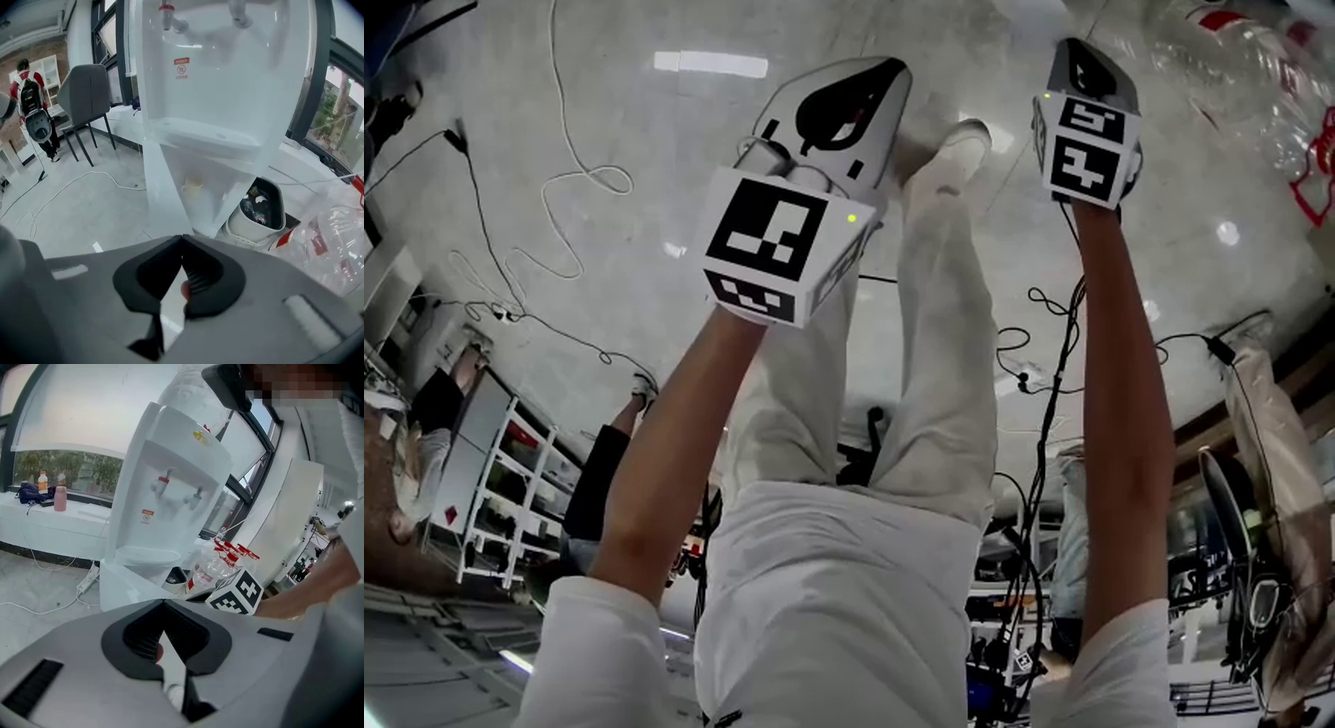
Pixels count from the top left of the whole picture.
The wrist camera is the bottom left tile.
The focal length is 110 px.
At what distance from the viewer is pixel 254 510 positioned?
4.254ft

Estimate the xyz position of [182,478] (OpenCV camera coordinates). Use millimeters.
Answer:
(5, -186, 268)

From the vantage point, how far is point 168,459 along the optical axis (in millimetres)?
212

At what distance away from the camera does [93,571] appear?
52.8 cm

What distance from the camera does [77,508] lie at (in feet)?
1.538

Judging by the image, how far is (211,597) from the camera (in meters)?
0.184

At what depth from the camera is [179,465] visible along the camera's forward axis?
23.1 cm

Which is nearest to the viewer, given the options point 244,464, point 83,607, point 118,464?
point 83,607

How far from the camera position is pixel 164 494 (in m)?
0.280

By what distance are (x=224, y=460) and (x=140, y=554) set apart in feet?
1.248

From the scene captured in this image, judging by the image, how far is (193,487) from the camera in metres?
0.304

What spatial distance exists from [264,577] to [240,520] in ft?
2.552

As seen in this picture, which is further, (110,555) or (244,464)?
(244,464)

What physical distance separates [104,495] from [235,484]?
1.292m

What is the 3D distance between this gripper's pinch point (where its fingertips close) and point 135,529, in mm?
249

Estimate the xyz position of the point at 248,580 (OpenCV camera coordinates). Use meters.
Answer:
(0.118, 0.060, 0.176)

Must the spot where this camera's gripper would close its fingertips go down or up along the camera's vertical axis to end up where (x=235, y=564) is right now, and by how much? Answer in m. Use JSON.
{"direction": "down", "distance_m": 0.050}

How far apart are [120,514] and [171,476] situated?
0.548 ft

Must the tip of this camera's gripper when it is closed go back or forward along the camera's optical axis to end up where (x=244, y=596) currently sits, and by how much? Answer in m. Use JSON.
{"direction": "forward", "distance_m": 0.043}

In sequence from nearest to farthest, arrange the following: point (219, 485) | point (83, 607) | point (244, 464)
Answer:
point (219, 485) → point (83, 607) → point (244, 464)

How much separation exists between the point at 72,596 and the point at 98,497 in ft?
2.376

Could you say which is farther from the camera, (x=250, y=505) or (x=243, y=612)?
(x=250, y=505)

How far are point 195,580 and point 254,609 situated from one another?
540 mm

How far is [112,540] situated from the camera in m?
0.250

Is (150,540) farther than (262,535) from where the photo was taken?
No

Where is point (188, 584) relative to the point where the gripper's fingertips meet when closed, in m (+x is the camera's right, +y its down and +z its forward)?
(0.055, 0.201, 0.579)

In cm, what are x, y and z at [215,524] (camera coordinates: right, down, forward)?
(46.3, -29.1, 148.2)
